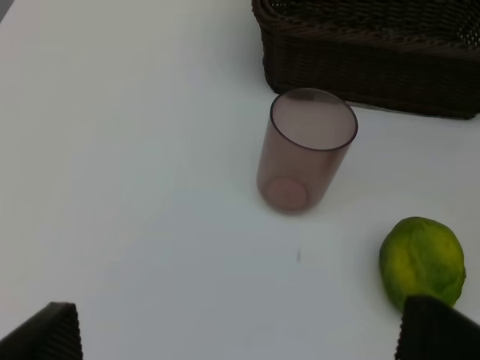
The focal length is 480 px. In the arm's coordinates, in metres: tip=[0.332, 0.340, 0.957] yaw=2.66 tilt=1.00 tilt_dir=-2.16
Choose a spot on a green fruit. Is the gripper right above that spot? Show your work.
Green fruit: pixel (422, 255)
Spot straight below the gripper: below the image
Offset right in the image: about 0.171 m
Offset up in the image: about 0.120 m
Image right, in the arm's axes = (cos(yaw), sin(yaw)) = (cos(2.66), sin(2.66)) = (-0.886, 0.463)
Image up, in the arm's axes = (-sin(yaw), cos(yaw)) = (-0.463, -0.886)
Move = offset right * image right + offset up * image up = 0.171 * (-0.886, 0.463) + 0.120 * (-0.463, -0.886) = (-0.207, -0.027) m
Goal = tip + move = (0.332, 0.340) + (-0.207, -0.027) = (0.125, 0.313) m
Distance to move = sqrt((-0.207)^2 + (-0.027)^2) = 0.209 m
Lined up (within 0.02 m)? 0.209 >= 0.02, so no
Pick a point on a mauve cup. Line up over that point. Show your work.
Mauve cup: pixel (312, 128)
Spot straight below the gripper: below the image
Offset right in the image: about 0.097 m
Offset up in the image: about 0.228 m
Image right, in the arm's axes = (cos(yaw), sin(yaw)) = (cos(2.66), sin(2.66)) = (-0.886, 0.463)
Image up, in the arm's axes = (-sin(yaw), cos(yaw)) = (-0.463, -0.886)
Move = offset right * image right + offset up * image up = 0.097 * (-0.886, 0.463) + 0.228 * (-0.463, -0.886) = (-0.192, -0.157) m
Goal = tip + move = (0.332, 0.340) + (-0.192, -0.157) = (0.140, 0.183) m
Distance to move = sqrt((-0.192)^2 + (-0.157)^2) = 0.248 m
Lined up to begin with (within 0.02 m)? 0.248 >= 0.02, so no
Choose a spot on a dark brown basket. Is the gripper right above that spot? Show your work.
Dark brown basket: pixel (402, 55)
Spot straight below the gripper: below the image
Offset right in the image: about 0.191 m
Offset up in the image: about 0.319 m
Image right, in the arm's axes = (cos(yaw), sin(yaw)) = (cos(2.66), sin(2.66)) = (-0.886, 0.463)
Image up, in the arm's axes = (-sin(yaw), cos(yaw)) = (-0.463, -0.886)
Move = offset right * image right + offset up * image up = 0.191 * (-0.886, 0.463) + 0.319 * (-0.463, -0.886) = (-0.317, -0.194) m
Goal = tip + move = (0.332, 0.340) + (-0.317, -0.194) = (0.015, 0.146) m
Distance to move = sqrt((-0.317)^2 + (-0.194)^2) = 0.372 m
Lined up (within 0.02 m)? 0.372 >= 0.02, so no
